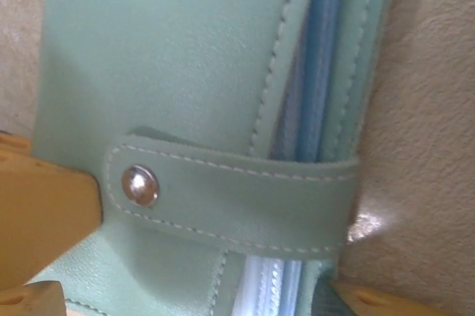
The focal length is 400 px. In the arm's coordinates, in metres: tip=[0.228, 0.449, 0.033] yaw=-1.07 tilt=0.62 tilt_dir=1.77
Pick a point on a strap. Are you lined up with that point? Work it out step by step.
Strap: pixel (223, 201)
Going straight down, the gripper lands at: (191, 298)
Offset right in the image: about 0.009 m
Offset up in the image: about 0.027 m
Image right, in the arm's axes = (cos(yaw), sin(yaw)) = (cos(-1.07), sin(-1.07)) = (0.480, -0.877)
Image up, in the arm's axes = (-sin(yaw), cos(yaw)) = (0.877, 0.480)
Move = offset right * image right + offset up * image up = 0.009 * (0.480, -0.877) + 0.027 * (0.877, 0.480) = (0.028, 0.005) m
Target = tip + move = (0.228, 0.449) + (0.028, 0.005) = (0.256, 0.454) m
Distance to move = sqrt(0.028^2 + 0.005^2) = 0.028 m
Lined up (within 0.02 m)? 0.028 >= 0.02, so no
